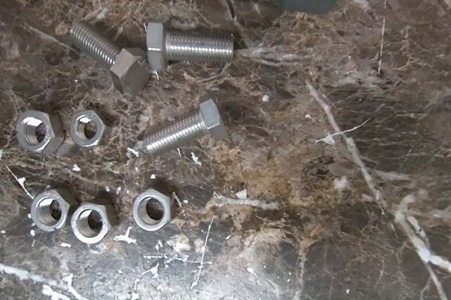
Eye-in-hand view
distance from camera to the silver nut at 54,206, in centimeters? Around 19 centimeters.
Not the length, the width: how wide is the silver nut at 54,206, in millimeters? Around 25 millimeters.
